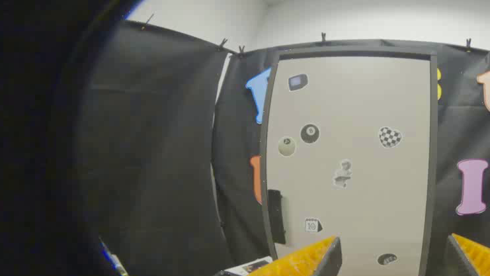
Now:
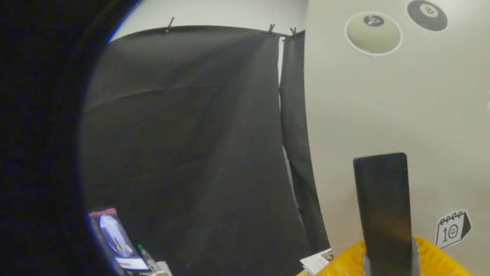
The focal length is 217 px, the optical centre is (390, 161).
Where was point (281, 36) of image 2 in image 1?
[229, 52]
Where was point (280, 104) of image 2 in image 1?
[213, 123]
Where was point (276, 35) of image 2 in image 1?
[225, 50]
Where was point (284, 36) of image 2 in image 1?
[231, 53]
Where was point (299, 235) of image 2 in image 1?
[222, 247]
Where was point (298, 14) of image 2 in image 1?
[252, 30]
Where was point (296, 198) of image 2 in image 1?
[217, 212]
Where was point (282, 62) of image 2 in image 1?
[223, 80]
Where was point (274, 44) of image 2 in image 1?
[221, 60]
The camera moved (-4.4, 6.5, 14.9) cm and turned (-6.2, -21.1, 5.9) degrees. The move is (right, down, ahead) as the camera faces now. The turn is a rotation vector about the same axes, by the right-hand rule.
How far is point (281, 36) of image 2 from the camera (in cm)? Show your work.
In image 1: (229, 52)
Lens distortion: too large to triangulate
Depth by eye ≈ 98.0 cm
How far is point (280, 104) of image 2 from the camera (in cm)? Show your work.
In image 1: (213, 123)
Lens distortion: too large to triangulate
Depth by eye ≈ 102.2 cm
